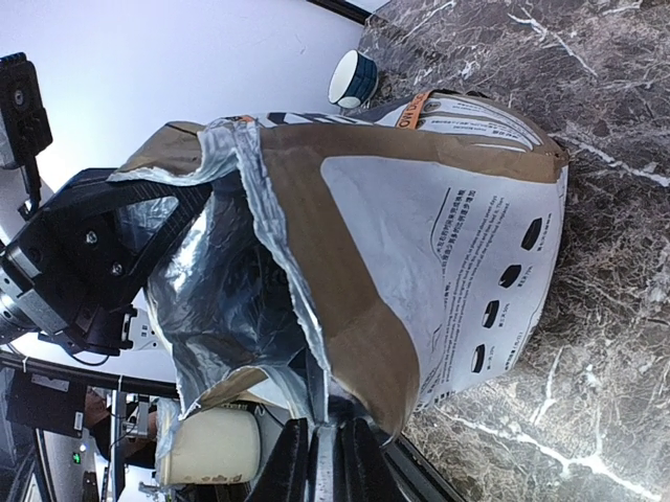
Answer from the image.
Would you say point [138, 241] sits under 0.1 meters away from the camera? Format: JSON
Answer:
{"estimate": false}
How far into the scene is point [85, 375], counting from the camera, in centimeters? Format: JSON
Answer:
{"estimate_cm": 69.5}
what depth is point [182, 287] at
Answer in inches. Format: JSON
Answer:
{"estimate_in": 6.8}
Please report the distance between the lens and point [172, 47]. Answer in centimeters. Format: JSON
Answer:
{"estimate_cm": 63.7}
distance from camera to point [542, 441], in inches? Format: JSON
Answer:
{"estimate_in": 9.1}
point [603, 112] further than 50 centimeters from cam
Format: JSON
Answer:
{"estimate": false}
